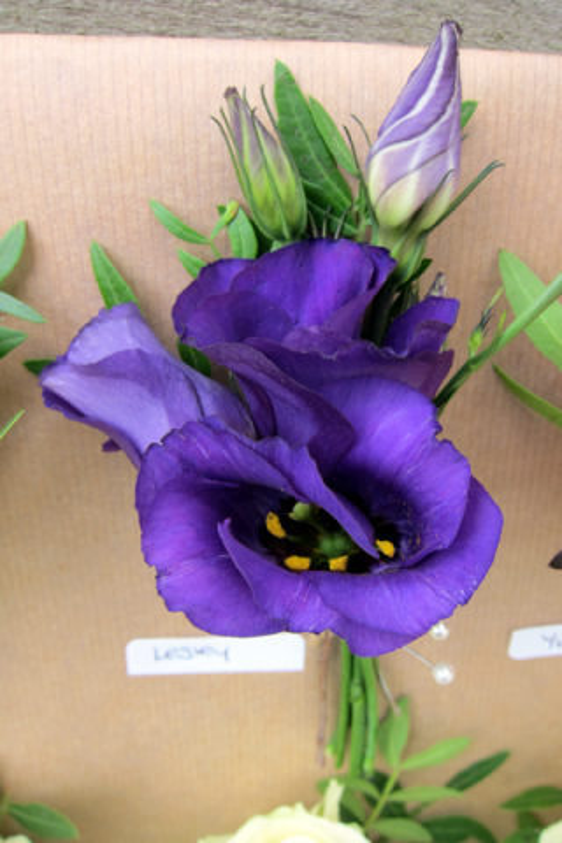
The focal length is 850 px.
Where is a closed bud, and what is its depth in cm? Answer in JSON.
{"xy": [420, 144], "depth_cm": 14.9}
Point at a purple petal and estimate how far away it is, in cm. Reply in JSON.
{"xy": [415, 587], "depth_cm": 14.2}
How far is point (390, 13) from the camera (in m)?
0.186
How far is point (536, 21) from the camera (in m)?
0.188
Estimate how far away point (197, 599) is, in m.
0.148
